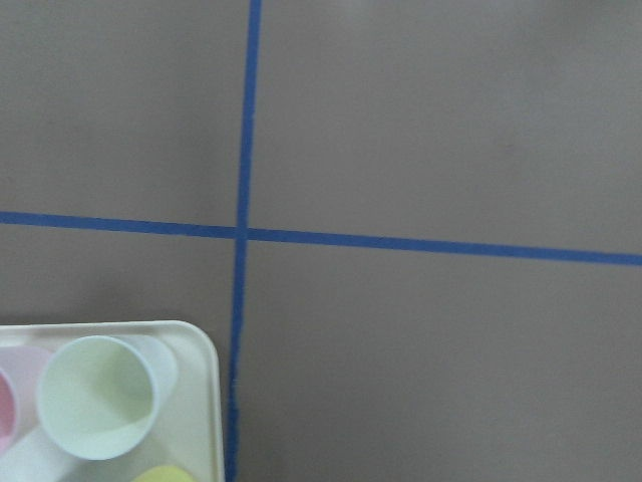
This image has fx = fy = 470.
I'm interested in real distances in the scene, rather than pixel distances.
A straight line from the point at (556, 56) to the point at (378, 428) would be 0.35 m long.
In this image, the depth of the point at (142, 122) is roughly 0.39 m.
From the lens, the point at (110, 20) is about 0.39 m away.
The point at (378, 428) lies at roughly 0.38 m from the camera.
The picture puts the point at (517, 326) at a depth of 0.38 m.
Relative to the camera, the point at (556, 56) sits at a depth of 0.40 m.
